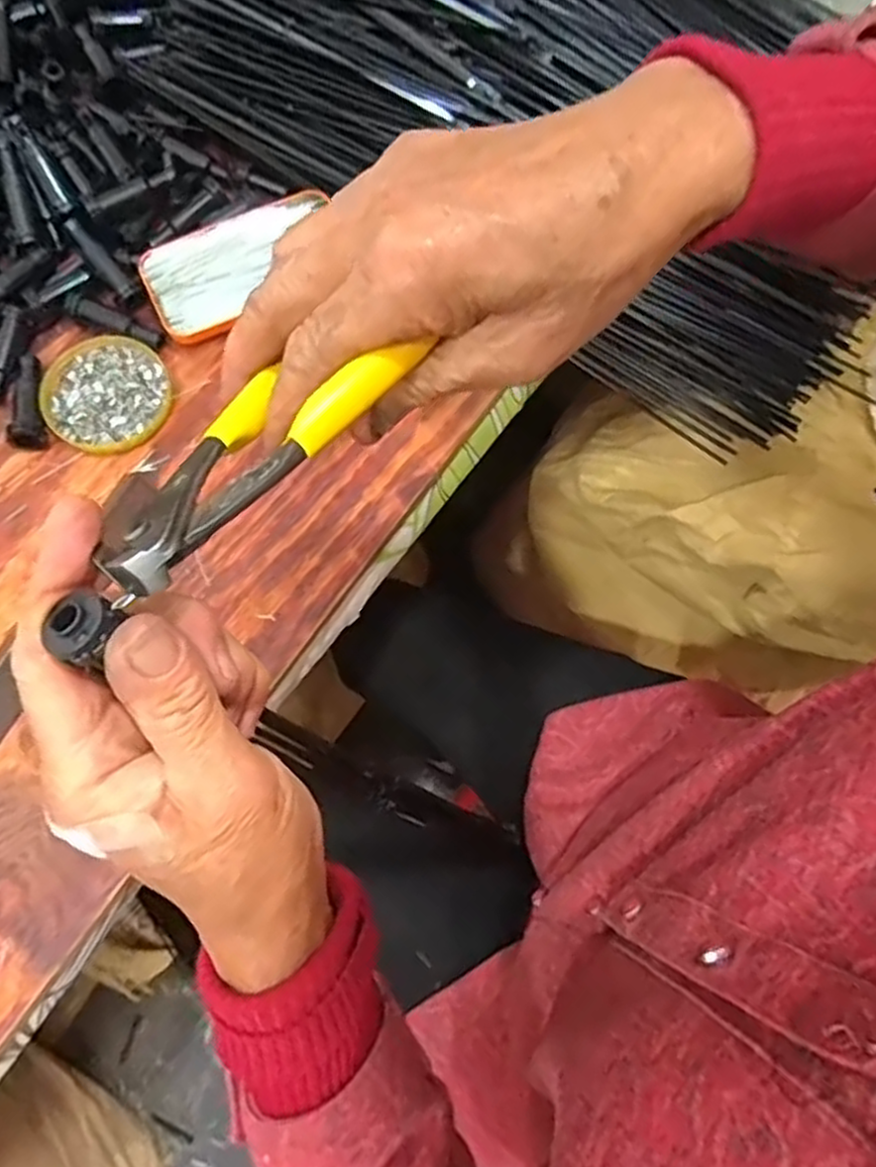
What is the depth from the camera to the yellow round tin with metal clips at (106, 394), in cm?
50.6
